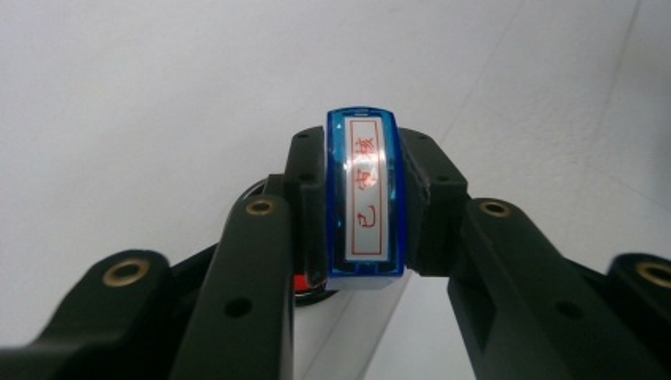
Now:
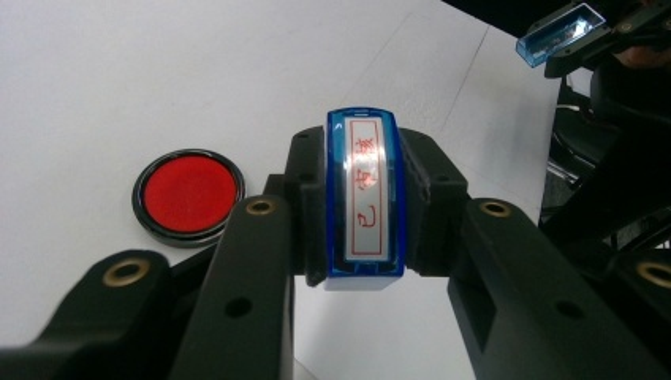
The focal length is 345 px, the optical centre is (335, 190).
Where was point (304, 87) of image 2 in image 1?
[416, 84]
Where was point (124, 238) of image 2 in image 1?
hidden
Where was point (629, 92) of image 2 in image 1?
out of view
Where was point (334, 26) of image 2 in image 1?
[445, 0]
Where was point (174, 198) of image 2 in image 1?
hidden
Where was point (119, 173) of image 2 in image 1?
[203, 203]
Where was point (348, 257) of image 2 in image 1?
moved
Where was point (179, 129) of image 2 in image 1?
[270, 142]
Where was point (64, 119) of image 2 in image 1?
[138, 132]
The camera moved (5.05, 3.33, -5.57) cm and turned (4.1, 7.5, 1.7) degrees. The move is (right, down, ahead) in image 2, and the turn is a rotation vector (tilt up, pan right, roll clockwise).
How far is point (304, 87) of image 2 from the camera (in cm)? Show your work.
Match in image 1: (416, 84)
Lens distortion: small
With the camera's turn undone = (416, 84) rotated by (-4.1, -7.5, -1.7) degrees = (366, 111)
Shift in x = 366 − 304 = 62 px
Pixels from centre = 366 − 335 = 31 px
Depth = (focal length × move right − pixels from centre × move ahead) / shift = (345 × 5.05 − 31 × (-5.57)) / 62 = (1742.25 − (-172.67)) / 62 = 1914.92 / 62 = 30.9 cm
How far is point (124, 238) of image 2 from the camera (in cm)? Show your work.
Match in image 1: hidden, so can't triangulate
Estimated depth ≈ 20.7 cm
